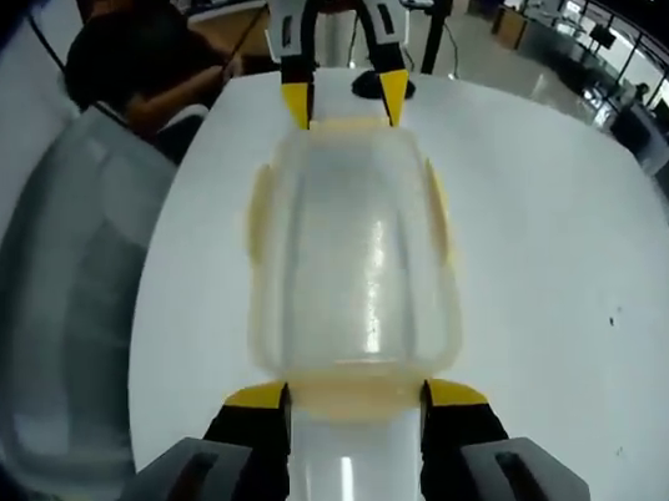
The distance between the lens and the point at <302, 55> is 15 centimetres.
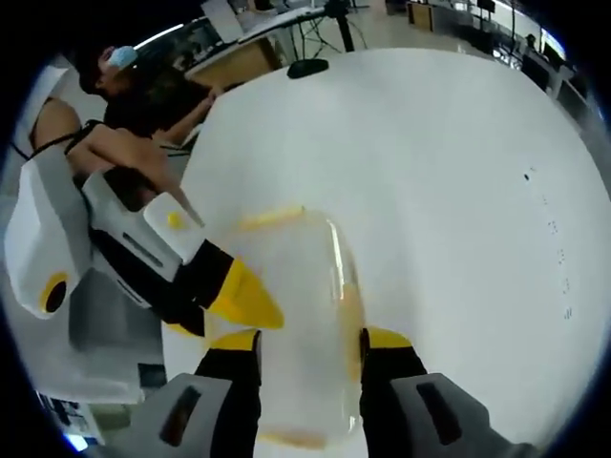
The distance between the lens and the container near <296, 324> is 19 centimetres.
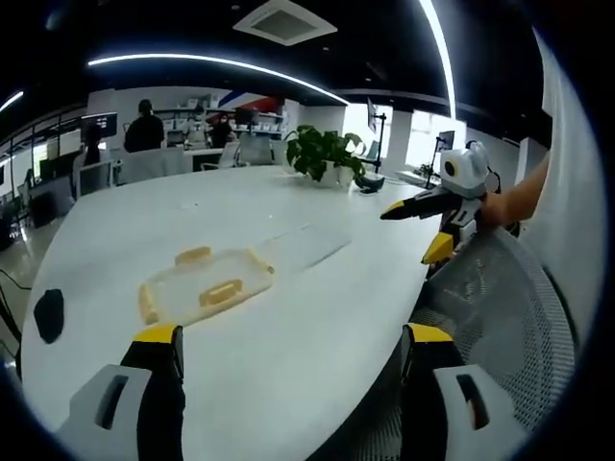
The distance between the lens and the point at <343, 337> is 21 centimetres.
